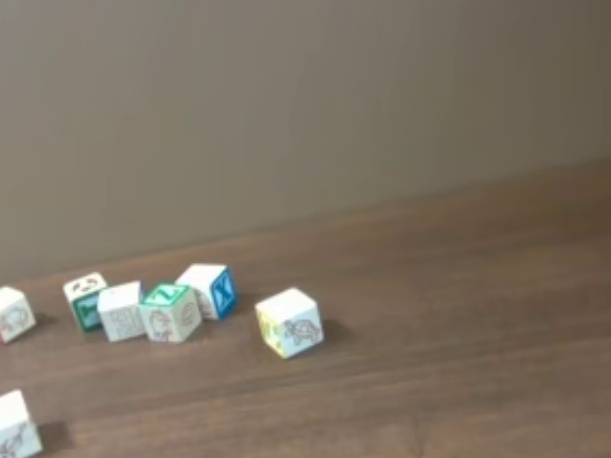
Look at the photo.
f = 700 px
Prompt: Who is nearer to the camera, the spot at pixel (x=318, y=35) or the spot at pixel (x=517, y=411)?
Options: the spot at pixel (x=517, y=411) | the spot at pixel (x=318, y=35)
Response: the spot at pixel (x=517, y=411)

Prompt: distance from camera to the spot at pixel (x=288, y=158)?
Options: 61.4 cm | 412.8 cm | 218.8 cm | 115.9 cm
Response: 61.4 cm

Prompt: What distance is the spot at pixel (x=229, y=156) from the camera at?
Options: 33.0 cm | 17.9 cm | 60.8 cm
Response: 60.8 cm

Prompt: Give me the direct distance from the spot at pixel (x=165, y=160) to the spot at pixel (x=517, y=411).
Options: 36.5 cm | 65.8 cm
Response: 36.5 cm

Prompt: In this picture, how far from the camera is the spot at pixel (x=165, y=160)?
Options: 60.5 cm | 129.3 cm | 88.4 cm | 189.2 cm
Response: 60.5 cm

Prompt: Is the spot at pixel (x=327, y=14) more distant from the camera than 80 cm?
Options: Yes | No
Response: No

